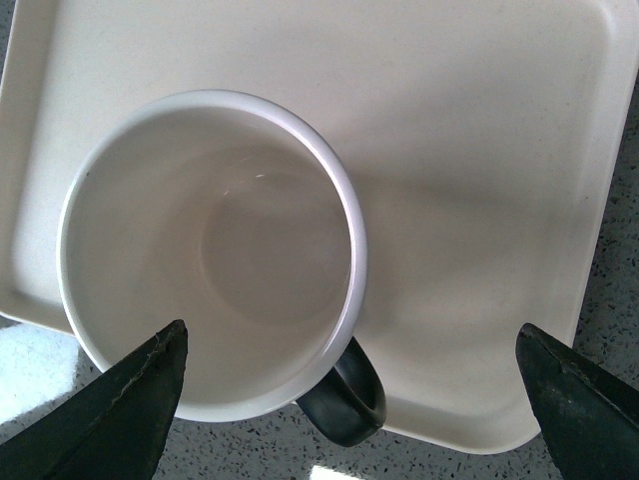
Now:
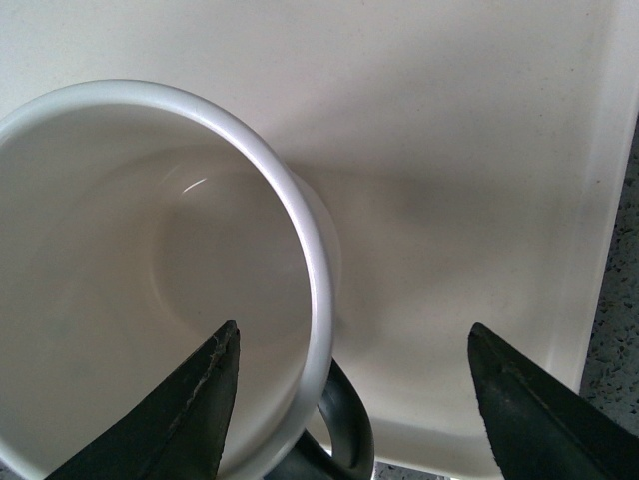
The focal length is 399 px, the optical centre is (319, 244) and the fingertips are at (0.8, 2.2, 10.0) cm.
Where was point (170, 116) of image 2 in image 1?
[252, 118]
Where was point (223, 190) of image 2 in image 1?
[267, 187]
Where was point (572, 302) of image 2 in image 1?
[561, 301]
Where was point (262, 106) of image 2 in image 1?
[305, 119]
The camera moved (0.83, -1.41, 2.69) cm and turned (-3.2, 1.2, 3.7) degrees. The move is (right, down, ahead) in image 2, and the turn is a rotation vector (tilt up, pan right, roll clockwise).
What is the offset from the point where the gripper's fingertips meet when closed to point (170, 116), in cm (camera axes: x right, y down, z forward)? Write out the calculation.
In image 1: (252, 118)
Lens distortion: small
Corrected for the turn = (252, 118) rotated by (3.2, -1.2, -3.7) degrees = (233, 97)
Shift in x = 233 − 170 = 63 px
Pixels from centre = 233 − 319 = -86 px
Depth = (focal length × move right − pixels from centre × move ahead) / shift = (399 × 0.83 − (-86) × 2.69) / 63 = (331.17 − (-231.34)) / 63 = 562.51 / 63 = 8.9 cm
Right of the camera = (x − centre x) × depth / focal length = (170 − 319) × 8.9 / 399 = -3.3 cm
Down from the camera = (y − centre y) × depth / focal length = (116 − 244) × 8.9 / 399 = -2.9 cm
Offset = (right, down, depth) − fingertips = (-3.3, -2.9, 8.9) − (0.8, 2.2, 10.0) = (-4.1, -5.1, -1.1) cm
Would the fingertips close on that exact spot? no
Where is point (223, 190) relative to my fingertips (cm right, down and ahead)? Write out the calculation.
In image 1: (267, 187)
Lens distortion: small
Corrected for the turn = (267, 187) rotated by (3.2, -1.2, -3.7) degrees = (254, 168)
Shift in x = 254 − 223 = 31 px
Pixels from centre = 254 − 319 = -65 px
Depth = (focal length × move right − pixels from centre × move ahead) / shift = (399 × 0.83 − (-65) × 2.69) / 31 = (331.17 − (-174.85)) / 31 = 506.02 / 31 = 16.3 cm
Right of the camera = (x − centre x) × depth / focal length = (223 − 319) × 16.3 / 399 = -3.9 cm
Down from the camera = (y − centre y) × depth / focal length = (190 − 244) × 16.3 / 399 = -2.2 cm
Offset = (right, down, depth) − fingertips = (-3.9, -2.2, 16.3) − (0.8, 2.2, 10.0) = (-4.7, -4.4, 6.3) cm
Would the fingertips close on that exact spot? no
